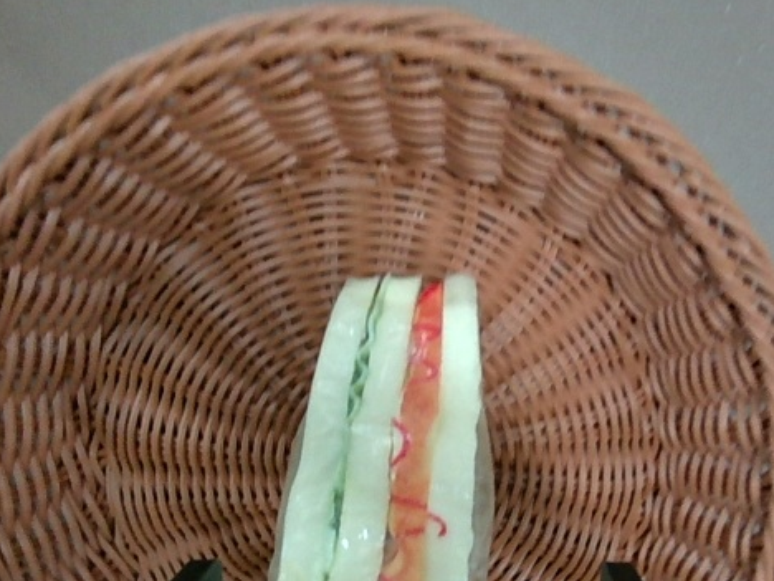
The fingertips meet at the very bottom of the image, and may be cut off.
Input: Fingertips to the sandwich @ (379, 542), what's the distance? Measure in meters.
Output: 0.012 m, roughly.
